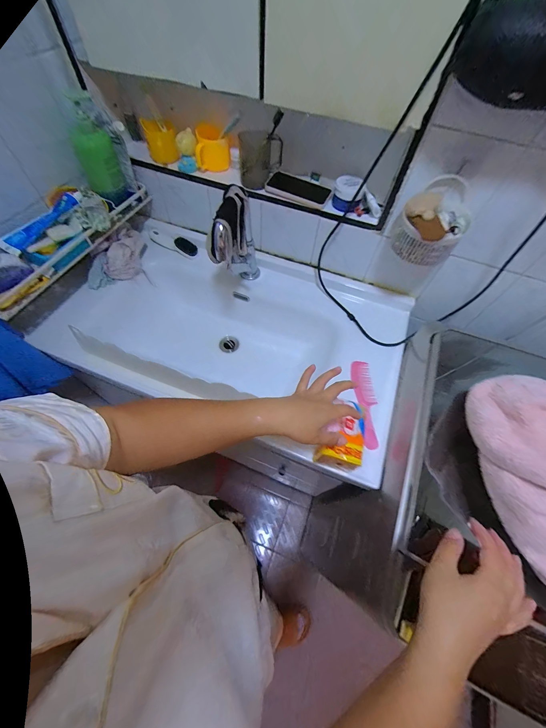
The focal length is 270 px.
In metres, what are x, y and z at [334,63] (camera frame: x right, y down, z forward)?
(0.108, -0.526, 0.471)

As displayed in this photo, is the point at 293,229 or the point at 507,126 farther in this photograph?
the point at 293,229

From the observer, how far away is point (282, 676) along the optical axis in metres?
0.856

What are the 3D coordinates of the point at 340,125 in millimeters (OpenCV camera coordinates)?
(139, -492, 556)

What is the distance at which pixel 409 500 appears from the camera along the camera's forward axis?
0.412m

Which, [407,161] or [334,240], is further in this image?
[334,240]

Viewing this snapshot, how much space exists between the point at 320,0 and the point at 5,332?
2.568ft

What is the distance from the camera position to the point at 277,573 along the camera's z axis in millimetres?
1044

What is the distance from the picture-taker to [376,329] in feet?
2.410

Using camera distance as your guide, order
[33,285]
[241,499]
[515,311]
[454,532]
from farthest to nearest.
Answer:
[241,499]
[515,311]
[33,285]
[454,532]

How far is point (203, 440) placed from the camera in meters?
0.329

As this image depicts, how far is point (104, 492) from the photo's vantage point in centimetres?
23.6

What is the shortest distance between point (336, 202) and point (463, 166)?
9.71 inches

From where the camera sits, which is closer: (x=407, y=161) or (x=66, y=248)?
(x=407, y=161)

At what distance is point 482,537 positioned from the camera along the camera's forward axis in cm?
29.5

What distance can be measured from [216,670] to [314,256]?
29.37 inches

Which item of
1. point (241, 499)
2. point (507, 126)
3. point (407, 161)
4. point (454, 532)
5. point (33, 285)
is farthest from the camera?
point (241, 499)

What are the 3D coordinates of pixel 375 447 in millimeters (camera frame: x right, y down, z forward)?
(203, 164, 531)

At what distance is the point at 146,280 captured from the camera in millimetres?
760

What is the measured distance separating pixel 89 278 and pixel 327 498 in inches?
45.55

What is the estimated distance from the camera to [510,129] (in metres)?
0.405

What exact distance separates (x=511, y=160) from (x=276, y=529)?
130.6cm

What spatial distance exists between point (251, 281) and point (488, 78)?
1.835 feet
